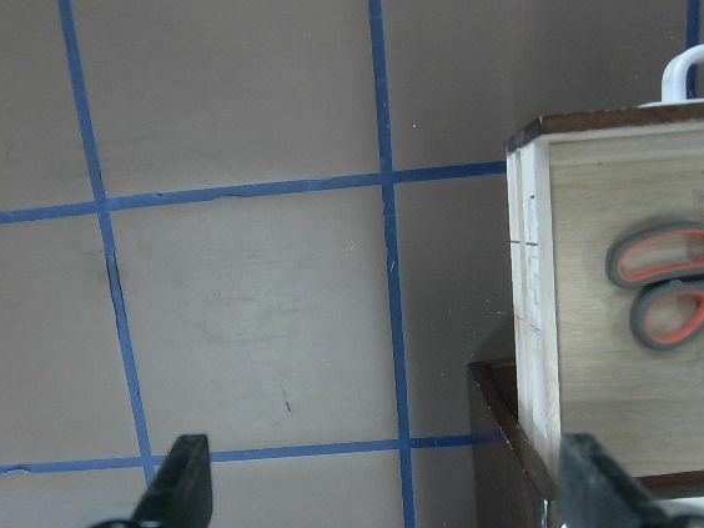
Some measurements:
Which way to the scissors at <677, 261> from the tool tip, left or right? Should be right.
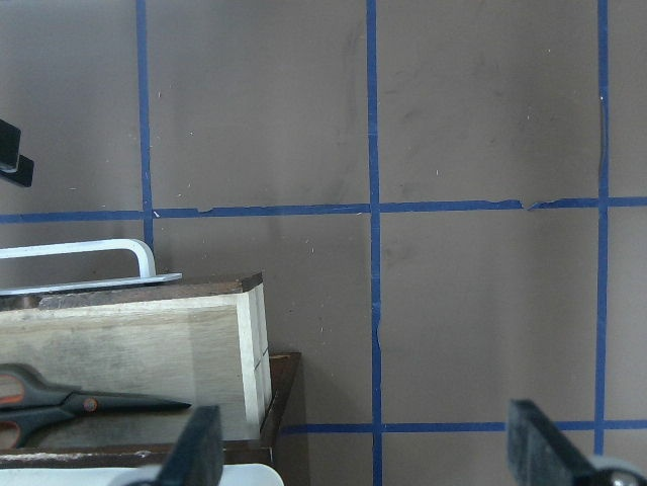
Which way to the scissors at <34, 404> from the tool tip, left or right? Should be left.
